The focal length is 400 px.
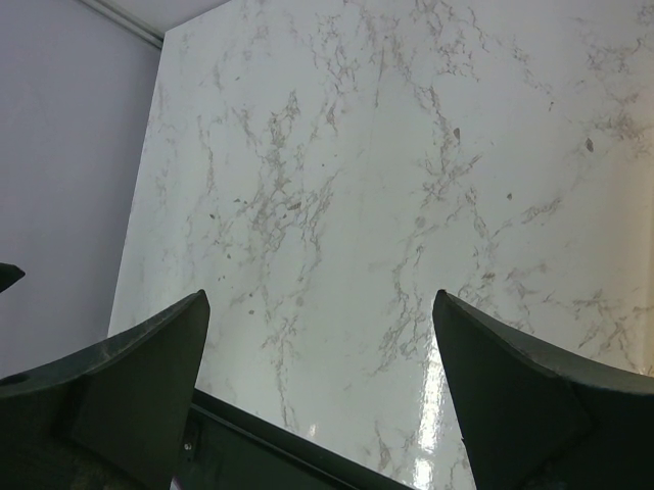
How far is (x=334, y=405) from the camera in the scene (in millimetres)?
482

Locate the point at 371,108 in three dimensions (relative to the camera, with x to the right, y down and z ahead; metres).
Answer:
(0.060, -0.178, 0.518)

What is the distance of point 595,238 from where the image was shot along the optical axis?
0.351 metres

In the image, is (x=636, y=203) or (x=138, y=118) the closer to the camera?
(x=636, y=203)

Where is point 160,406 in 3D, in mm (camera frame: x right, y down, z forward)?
(-44, 43, 106)

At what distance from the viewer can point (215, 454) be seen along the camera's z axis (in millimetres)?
586

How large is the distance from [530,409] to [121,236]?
0.963 metres

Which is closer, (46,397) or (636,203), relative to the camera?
(46,397)

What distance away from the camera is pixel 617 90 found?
1.174 feet

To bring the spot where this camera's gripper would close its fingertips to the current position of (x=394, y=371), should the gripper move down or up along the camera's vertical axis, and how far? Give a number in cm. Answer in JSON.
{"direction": "down", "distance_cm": 11.8}

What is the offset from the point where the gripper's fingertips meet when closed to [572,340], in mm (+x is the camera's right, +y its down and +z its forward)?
(220, 63, 200)

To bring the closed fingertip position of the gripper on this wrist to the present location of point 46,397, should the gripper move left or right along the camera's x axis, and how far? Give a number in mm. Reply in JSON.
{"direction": "left", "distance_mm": 43}

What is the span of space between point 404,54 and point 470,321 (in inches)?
18.62

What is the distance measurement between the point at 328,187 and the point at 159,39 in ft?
2.186

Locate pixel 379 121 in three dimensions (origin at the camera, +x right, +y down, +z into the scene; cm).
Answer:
(6.9, -15.8, 50.8)

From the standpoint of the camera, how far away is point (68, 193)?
2.662ft

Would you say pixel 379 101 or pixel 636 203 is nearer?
pixel 636 203

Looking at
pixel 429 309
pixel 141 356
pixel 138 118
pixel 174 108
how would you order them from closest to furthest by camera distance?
pixel 141 356 → pixel 429 309 → pixel 174 108 → pixel 138 118

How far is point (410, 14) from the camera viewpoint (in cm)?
50.5

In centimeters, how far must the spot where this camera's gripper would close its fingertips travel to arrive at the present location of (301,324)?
39.2

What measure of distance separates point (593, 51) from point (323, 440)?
1.658 ft

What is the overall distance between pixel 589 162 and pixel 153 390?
1.323ft

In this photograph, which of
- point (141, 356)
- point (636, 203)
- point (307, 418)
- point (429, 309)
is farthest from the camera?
point (307, 418)

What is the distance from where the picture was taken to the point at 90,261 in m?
0.854

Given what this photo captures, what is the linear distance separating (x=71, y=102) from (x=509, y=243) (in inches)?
33.80

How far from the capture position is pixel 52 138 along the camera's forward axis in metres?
0.782

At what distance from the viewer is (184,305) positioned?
0.423ft
